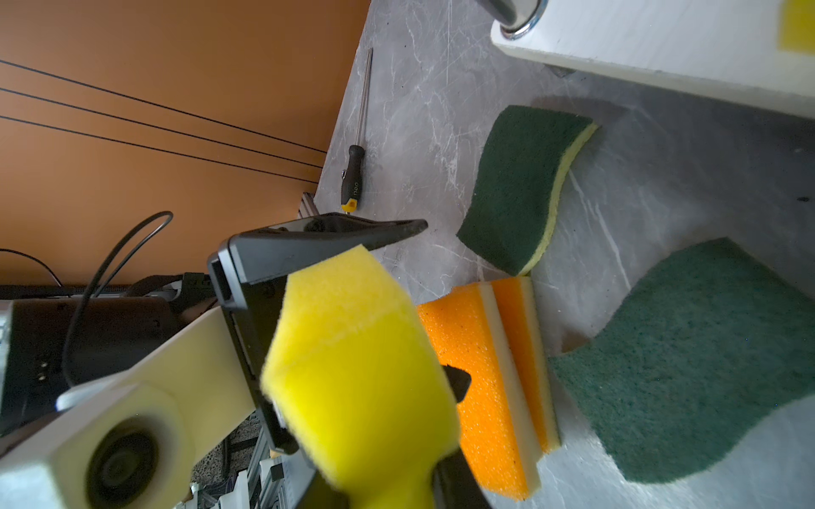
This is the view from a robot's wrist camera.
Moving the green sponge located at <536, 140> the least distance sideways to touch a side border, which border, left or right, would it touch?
right

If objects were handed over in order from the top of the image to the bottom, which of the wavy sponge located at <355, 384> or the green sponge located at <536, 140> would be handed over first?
the green sponge

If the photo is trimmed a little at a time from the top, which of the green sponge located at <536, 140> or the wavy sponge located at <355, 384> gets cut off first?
the green sponge

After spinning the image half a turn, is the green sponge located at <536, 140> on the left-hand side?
yes

